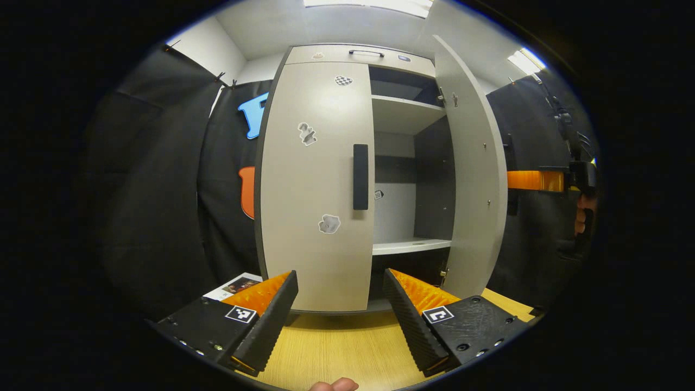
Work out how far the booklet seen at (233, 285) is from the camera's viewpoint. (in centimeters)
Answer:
47 cm
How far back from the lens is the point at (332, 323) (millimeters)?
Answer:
417 mm
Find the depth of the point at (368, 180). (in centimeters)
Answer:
32 cm
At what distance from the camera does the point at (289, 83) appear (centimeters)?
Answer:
33 cm
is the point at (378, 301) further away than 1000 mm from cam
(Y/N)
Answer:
N
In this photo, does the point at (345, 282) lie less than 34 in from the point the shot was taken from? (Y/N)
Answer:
Y
